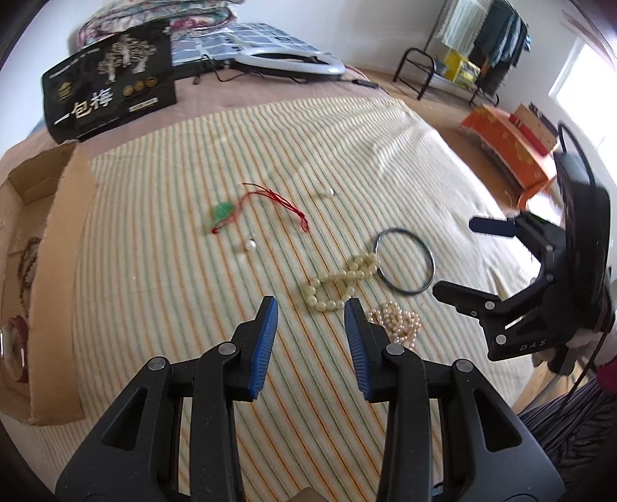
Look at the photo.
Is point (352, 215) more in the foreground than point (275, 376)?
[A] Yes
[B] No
[B]
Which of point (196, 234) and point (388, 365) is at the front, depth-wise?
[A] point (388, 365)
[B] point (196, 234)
[A]
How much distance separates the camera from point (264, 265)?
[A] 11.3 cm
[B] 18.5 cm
[B]
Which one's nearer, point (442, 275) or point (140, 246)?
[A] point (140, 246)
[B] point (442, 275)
[A]
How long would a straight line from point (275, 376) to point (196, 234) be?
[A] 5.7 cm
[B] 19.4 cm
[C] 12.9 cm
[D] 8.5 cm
[C]
